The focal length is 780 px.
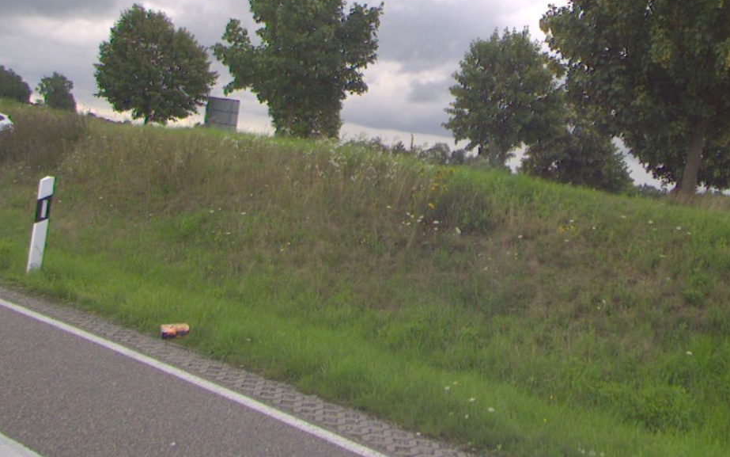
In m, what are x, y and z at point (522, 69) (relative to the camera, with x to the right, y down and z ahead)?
(8.81, -8.54, 42.63)

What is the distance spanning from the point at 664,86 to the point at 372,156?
918cm

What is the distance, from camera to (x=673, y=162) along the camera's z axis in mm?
35646

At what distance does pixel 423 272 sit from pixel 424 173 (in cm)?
159

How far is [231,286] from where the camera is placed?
939 centimetres

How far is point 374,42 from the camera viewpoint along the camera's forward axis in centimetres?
2300

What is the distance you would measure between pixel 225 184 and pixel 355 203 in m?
2.68

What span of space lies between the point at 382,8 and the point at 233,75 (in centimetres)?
460

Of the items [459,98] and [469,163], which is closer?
[469,163]

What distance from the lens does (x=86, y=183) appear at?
46.5 ft

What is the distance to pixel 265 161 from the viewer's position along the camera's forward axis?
1306 centimetres

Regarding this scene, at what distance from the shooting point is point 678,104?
738 inches

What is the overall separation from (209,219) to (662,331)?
697 cm

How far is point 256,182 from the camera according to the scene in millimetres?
12280

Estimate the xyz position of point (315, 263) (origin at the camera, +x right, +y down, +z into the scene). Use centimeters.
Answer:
(-58, 41, 982)

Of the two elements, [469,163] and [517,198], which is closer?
[517,198]

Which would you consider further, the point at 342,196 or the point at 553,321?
the point at 342,196

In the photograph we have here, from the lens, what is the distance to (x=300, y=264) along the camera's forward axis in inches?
393

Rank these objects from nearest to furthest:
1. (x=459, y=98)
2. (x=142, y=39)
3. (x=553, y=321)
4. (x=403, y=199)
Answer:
1. (x=553, y=321)
2. (x=403, y=199)
3. (x=459, y=98)
4. (x=142, y=39)

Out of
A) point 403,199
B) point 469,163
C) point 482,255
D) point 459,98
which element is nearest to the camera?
point 482,255

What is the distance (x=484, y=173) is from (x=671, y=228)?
2.97 meters

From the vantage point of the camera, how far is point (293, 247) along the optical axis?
10408 mm

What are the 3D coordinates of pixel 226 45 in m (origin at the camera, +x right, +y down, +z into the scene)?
(-3.75, -4.83, 21.79)
